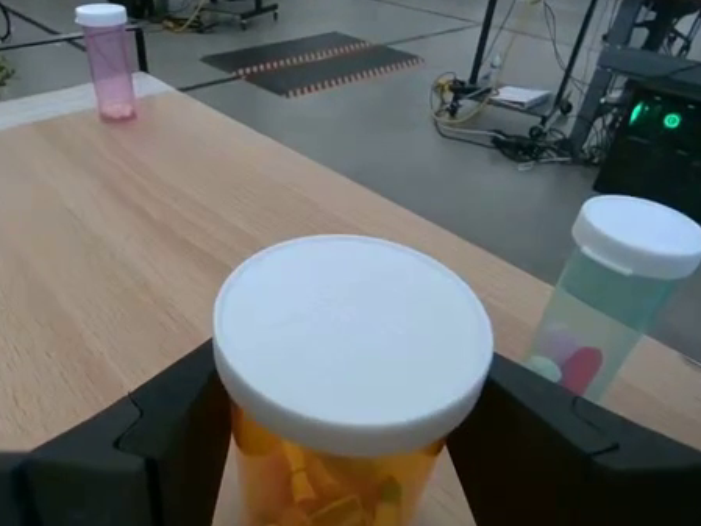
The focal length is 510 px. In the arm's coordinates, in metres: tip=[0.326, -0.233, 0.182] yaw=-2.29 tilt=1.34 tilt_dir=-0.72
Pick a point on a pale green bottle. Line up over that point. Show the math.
Pale green bottle: pixel (601, 297)
Where the gripper would land: (334, 353)
Error right in the picture ≈ 0.065 m
Error up in the picture ≈ 0.016 m
Picture right, in the arm's axes = (cos(yaw), sin(yaw)) = (cos(-2.29), sin(-2.29)) = (-0.659, -0.752)
Picture up, in the arm's axes = (-sin(yaw), cos(yaw)) = (0.752, -0.659)
Move = error right × picture right + error up × picture up = 0.065 × (-0.659, -0.752) + 0.016 × (0.752, -0.659) = (-0.031, -0.059) m
Target = tip + move = (0.326, -0.233) + (-0.031, -0.059) = (0.295, -0.292) m
Distance to move = √((-0.031)² + (-0.059)²) = 0.067 m
Lined up before the move (within 0.02 m)? 0.067 ≥ 0.02, so no
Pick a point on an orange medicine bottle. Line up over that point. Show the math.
Orange medicine bottle: pixel (352, 373)
Where the gripper would land: (334, 353)
Error right in the picture ≈ -0.001 m
Error up in the picture ≈ -0.026 m
Picture right, in the arm's axes = (cos(yaw), sin(yaw)) = (cos(-2.29), sin(-2.29)) = (-0.659, -0.752)
Picture up, in the arm's axes = (-sin(yaw), cos(yaw)) = (0.752, -0.659)
Move = error right × picture right + error up × picture up = -0.001 × (-0.659, -0.752) + (-0.026) × (0.752, -0.659) = (-0.019, 0.018) m
Target = tip + move = (0.326, -0.233) + (-0.019, 0.018) = (0.307, -0.215) m
Distance to move = √((-0.019)² + 0.018²) = 0.026 m
Lined up before the move (within 0.02 m)? 0.026 ≥ 0.02, so no
